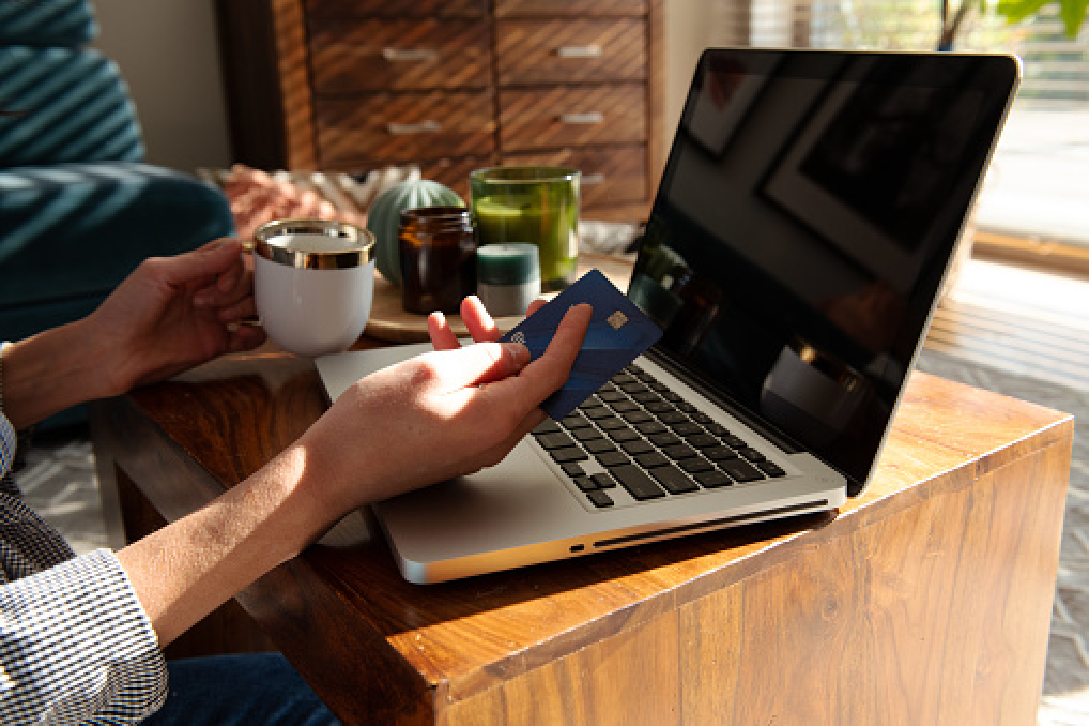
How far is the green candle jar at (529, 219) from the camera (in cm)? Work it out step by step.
Opposite edges: (542, 166), (542, 291)
True size: about 14.5 cm
Size in pixels = 291 - 166 = 125 px
Focal length: about 980 px
Depth = focal length * true size / size in pixels = 980 * 14.5 / 125 = 113.7 cm
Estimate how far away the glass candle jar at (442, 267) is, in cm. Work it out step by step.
Opposite edges: (446, 206), (446, 315)
True size: about 11.8 cm
Size in pixels = 315 - 206 = 109 px
Depth = focal length * true size / size in pixels = 980 * 11.8 / 109 = 106.1 cm
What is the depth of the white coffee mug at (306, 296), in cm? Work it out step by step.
Opposite edges: (313, 219), (313, 356)
True size: about 12.5 cm
Size in pixels = 356 - 219 = 137 px
Depth = focal length * true size / size in pixels = 980 * 12.5 / 137 = 89.4 cm
